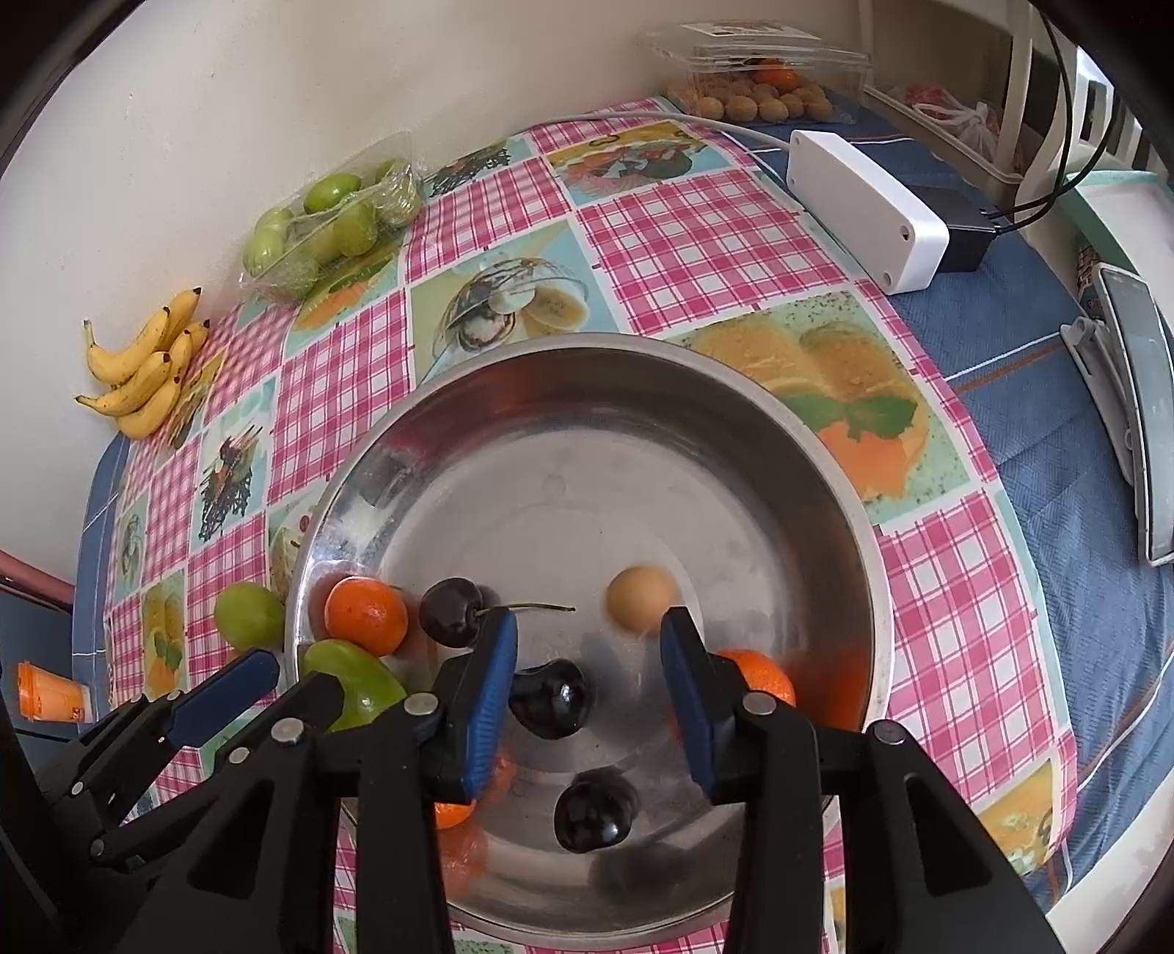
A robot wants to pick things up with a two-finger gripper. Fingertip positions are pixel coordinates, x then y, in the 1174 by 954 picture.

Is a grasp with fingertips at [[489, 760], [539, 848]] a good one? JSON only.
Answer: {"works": false, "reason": "misses"}

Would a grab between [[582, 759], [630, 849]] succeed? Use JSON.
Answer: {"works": true}

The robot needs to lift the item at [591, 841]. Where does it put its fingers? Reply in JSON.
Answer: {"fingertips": [[542, 775], [653, 844]]}

